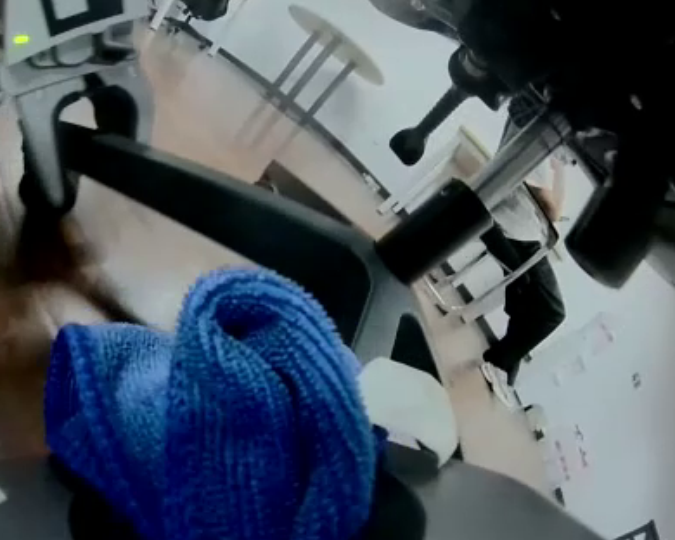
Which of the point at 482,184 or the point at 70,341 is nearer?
the point at 70,341

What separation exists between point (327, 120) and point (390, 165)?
0.739 meters

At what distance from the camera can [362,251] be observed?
0.210 meters

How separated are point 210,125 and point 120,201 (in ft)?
1.903

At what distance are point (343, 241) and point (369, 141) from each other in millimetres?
2603

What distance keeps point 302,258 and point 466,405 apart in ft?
2.959

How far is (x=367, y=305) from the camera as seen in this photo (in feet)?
0.582

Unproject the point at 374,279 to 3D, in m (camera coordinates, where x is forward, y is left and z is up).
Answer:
(0.198, -0.027, -0.007)

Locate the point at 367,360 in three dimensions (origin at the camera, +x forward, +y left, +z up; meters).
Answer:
(0.151, -0.019, -0.052)

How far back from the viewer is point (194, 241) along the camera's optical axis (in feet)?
1.015

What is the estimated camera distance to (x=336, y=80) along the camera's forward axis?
2.261 m

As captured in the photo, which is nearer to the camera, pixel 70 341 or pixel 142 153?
pixel 70 341

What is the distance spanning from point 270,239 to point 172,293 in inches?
5.25

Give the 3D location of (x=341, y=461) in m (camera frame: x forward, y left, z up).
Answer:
(0.054, -0.004, -0.044)

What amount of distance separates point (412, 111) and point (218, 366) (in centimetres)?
282.1

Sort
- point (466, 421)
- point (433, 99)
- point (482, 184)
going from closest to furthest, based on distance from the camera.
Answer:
point (482, 184), point (466, 421), point (433, 99)

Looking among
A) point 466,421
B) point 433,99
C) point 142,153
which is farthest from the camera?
point 433,99

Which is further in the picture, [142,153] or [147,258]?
[147,258]

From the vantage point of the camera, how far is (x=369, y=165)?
8.415ft

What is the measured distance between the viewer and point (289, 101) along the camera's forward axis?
216.8 cm

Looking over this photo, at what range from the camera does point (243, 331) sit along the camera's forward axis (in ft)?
0.220

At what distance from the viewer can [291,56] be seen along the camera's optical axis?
2.239m

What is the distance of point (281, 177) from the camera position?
1.370 feet
